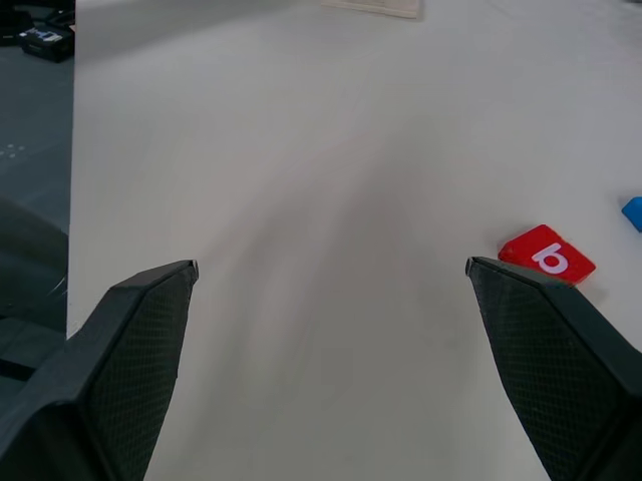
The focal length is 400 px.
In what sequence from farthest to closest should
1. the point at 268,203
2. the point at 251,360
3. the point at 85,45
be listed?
the point at 85,45, the point at 268,203, the point at 251,360

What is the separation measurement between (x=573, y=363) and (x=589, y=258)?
159mm

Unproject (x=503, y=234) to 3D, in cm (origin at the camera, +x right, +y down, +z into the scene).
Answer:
(9.6, -0.2, 20.0)

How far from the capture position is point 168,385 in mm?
81

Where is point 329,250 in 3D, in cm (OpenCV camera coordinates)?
(0.7, 0.5, 18.8)

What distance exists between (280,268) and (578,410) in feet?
0.434

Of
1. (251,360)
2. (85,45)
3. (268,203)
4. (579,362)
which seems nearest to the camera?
(579,362)

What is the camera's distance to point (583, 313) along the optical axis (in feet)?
0.219

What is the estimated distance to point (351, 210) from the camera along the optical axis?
0.676 feet

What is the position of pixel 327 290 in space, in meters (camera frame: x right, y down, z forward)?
(0.005, 0.022, 0.173)

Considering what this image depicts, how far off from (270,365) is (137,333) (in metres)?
0.088

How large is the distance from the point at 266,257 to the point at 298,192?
0.047 m

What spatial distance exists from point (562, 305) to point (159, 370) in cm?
7.5

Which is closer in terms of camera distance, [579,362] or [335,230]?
[579,362]

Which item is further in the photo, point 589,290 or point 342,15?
point 342,15

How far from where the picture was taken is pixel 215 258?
18.3 centimetres

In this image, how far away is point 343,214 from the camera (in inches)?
8.04

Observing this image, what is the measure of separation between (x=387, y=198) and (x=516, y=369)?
0.465 ft

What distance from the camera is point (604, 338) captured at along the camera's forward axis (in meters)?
0.062

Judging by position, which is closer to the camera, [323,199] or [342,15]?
[323,199]

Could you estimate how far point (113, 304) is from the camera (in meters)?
0.068

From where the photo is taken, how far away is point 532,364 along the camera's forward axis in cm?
7.4

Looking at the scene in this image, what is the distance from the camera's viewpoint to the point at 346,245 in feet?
0.624
